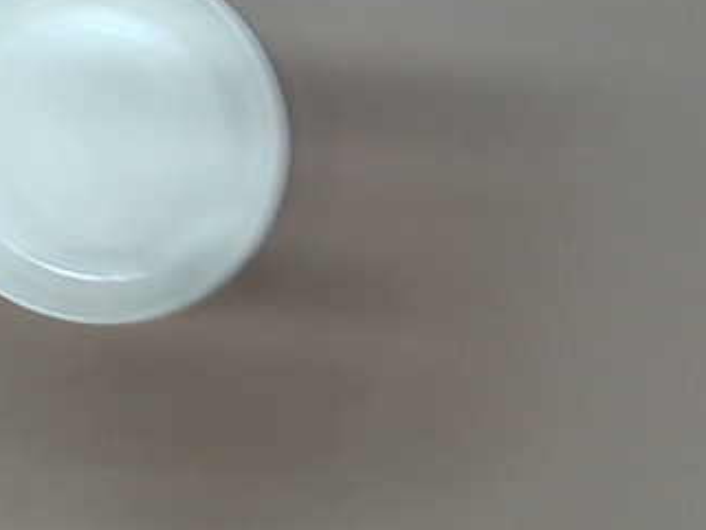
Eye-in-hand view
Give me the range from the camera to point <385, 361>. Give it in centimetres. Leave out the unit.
50.9

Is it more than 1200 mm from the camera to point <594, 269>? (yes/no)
no

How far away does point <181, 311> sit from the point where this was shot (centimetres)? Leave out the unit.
48.6

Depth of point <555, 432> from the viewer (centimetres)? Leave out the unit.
53.5

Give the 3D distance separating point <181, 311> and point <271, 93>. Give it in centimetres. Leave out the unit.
14.1

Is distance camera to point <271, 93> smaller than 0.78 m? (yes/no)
yes

